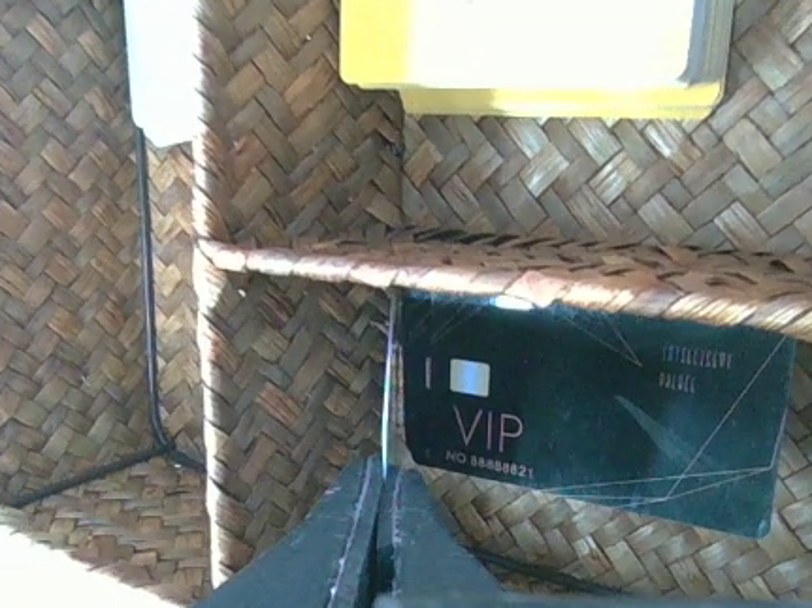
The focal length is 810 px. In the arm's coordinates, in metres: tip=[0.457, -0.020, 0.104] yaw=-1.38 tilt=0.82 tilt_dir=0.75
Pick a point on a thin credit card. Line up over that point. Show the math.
Thin credit card: at (615, 409)
Spot straight below the gripper: (512, 415)
Gap right in the picture ≈ 0.025 m
Gap up in the picture ≈ 0.004 m
Picture right, in the arm's axes = (cos(yaw), sin(yaw)) = (cos(-1.38), sin(-1.38)) = (0.190, -0.982)
Picture up, in the arm's axes = (-sin(yaw), cos(yaw)) = (0.982, 0.190)
Move = gap right × picture right + gap up × picture up = 0.025 × (0.190, -0.982) + 0.004 × (0.982, 0.190) = (0.009, -0.024) m
Target = tip + move = (0.457, -0.020) + (0.009, -0.024) = (0.466, -0.044) m
Length of the move = √(0.009² + (-0.024)²) = 0.026 m
Lined up already (within 0.02 m)? 0.026 ≥ 0.02, so no
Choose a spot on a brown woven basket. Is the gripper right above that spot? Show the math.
Brown woven basket: at (803, 219)
Spot straight below the gripper: (512, 415)
Gap right in the picture ≈ 0.059 m
Gap up in the picture ≈ 0.047 m
Picture right, in the arm's axes = (cos(yaw), sin(yaw)) = (cos(-1.38), sin(-1.38)) = (0.190, -0.982)
Picture up, in the arm's axes = (-sin(yaw), cos(yaw)) = (0.982, 0.190)
Move = gap right × picture right + gap up × picture up = 0.059 × (0.190, -0.982) + 0.047 × (0.982, 0.190) = (0.057, -0.049) m
Target = tip + move = (0.457, -0.020) + (0.057, -0.049) = (0.514, -0.069) m
Length of the move = √(0.057² + (-0.049)²) = 0.075 m
Lined up (within 0.02 m)? 0.075 ≥ 0.02, so no
